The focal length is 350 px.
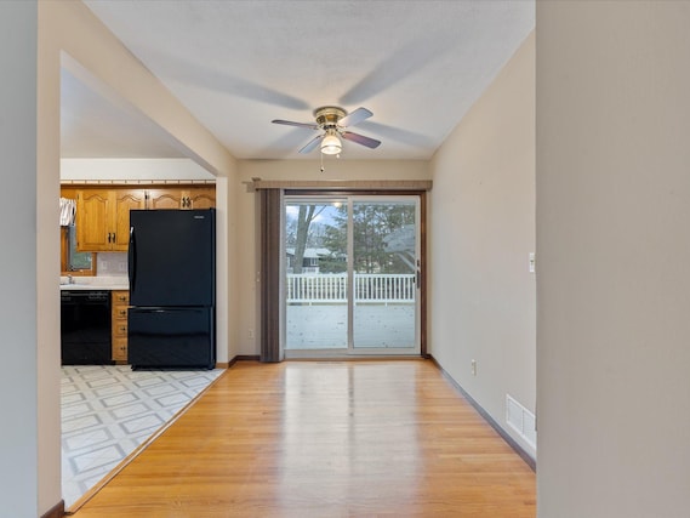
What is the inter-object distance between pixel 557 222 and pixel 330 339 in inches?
157

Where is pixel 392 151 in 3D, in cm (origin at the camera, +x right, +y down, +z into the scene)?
(55, -126, 408)

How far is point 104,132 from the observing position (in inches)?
138

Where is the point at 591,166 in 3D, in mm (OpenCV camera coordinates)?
(536, -201, 762)

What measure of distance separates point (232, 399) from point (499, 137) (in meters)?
3.05

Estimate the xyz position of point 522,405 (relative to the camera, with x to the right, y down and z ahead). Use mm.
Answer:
(1093, 907, 2160)

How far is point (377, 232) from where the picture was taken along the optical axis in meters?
4.59

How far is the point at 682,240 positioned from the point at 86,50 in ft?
8.21

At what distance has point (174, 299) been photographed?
13.0ft

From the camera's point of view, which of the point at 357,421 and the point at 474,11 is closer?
the point at 474,11

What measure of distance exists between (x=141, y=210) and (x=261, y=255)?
1.43 m

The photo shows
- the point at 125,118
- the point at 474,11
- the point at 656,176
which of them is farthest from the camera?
the point at 125,118

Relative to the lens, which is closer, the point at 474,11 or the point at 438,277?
the point at 474,11

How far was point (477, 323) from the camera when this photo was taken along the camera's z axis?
2.88m

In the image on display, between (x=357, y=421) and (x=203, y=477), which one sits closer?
(x=203, y=477)

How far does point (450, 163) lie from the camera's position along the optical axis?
3575mm

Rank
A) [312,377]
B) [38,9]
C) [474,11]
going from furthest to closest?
[312,377] → [474,11] → [38,9]

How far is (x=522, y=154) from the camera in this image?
2.11 metres

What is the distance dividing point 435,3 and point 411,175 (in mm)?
2720

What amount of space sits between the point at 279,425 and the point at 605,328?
2.44 meters

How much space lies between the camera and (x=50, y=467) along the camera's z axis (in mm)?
1607

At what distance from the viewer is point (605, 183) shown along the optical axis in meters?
0.72

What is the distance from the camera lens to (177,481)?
1972 millimetres
